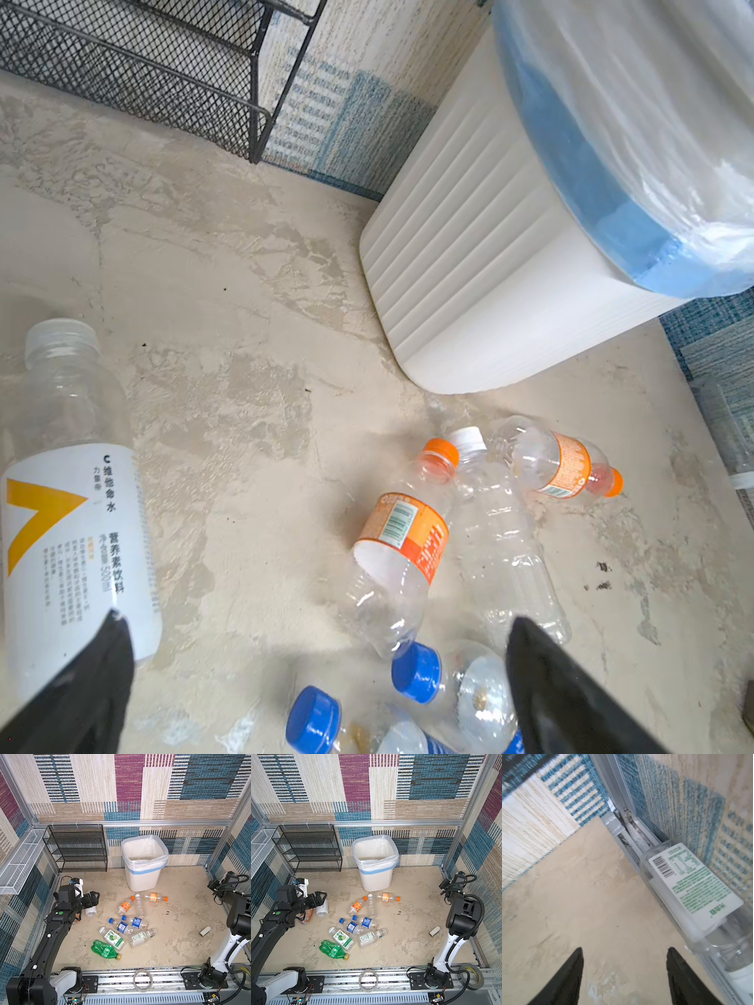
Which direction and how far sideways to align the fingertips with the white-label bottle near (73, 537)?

Left: 11.2 cm.

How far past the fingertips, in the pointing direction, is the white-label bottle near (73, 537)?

9.5 cm.

